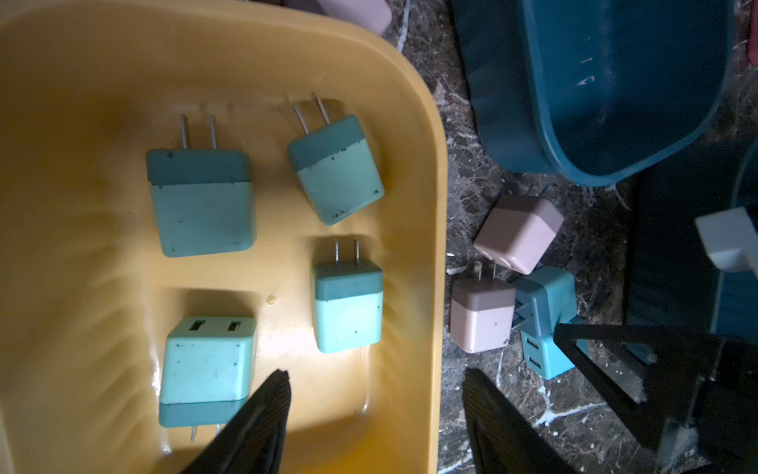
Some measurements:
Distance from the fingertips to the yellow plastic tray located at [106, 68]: 6.1 inches.
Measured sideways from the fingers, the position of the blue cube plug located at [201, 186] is 3.2 inches to the left.
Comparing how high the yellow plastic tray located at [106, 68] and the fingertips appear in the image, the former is higher.
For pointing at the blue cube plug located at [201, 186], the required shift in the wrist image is up.
